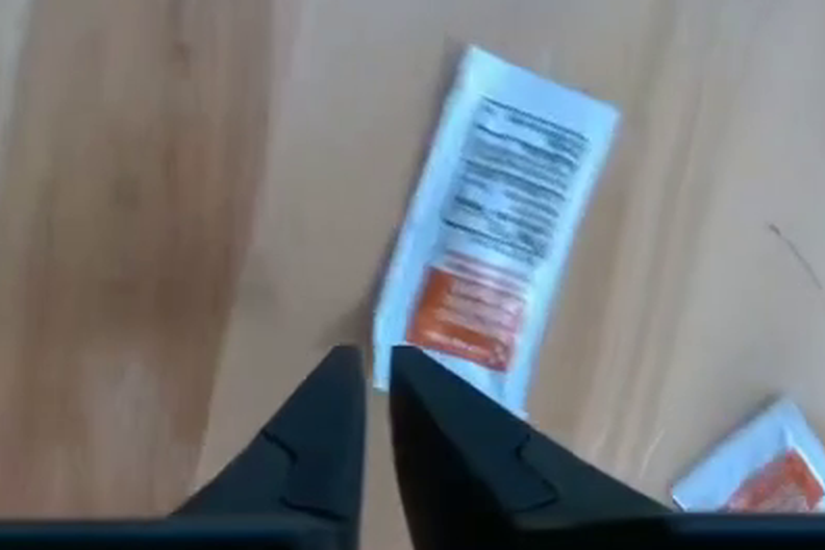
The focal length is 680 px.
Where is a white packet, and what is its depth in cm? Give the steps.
Location: (521, 142)
Edge pixels: (408, 212), (565, 262)
Span in the image = √((565 − 408)² + (262 − 212)²) = 165 px
Actual span ≈ 3.4 cm
Distance = focal length × actual span / span in the image = 680 × 3.4 / 165 = 14.0 cm
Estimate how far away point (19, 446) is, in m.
0.126
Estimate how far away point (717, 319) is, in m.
0.141
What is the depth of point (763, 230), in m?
0.140
